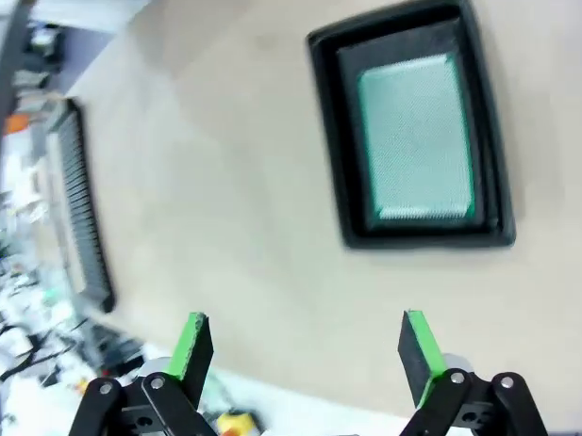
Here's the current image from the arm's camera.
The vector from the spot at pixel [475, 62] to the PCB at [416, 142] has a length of 7.7 centimeters.
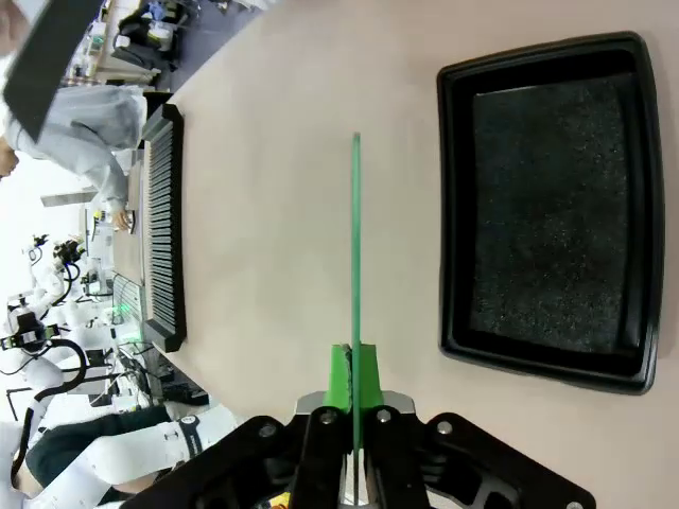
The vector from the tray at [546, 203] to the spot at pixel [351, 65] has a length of 22.6 centimeters.
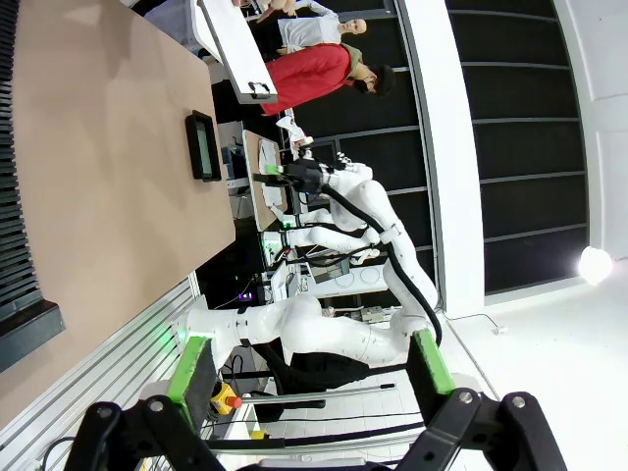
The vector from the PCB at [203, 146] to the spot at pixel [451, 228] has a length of 419.7 centimeters.
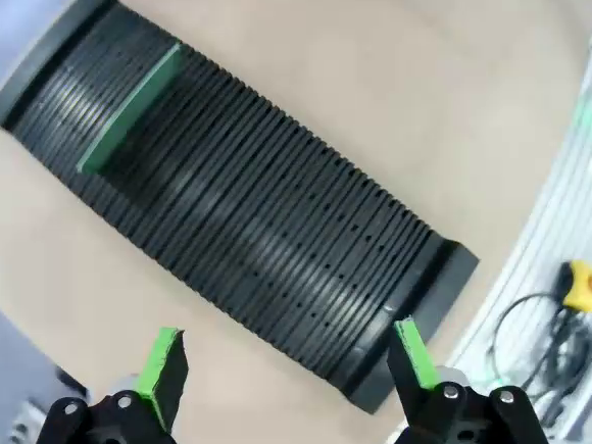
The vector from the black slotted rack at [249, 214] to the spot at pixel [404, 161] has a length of 16.8 centimeters.
